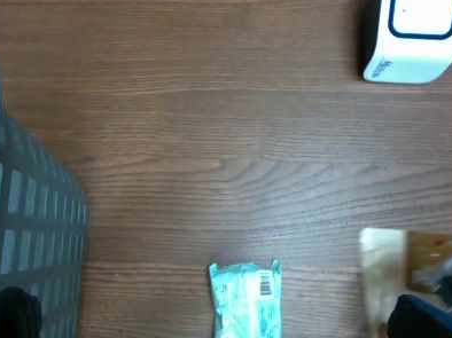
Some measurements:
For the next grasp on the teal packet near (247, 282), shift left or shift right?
right

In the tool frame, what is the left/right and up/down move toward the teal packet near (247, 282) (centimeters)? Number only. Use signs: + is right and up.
(4, -20)

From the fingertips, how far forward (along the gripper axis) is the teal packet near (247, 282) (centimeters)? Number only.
24

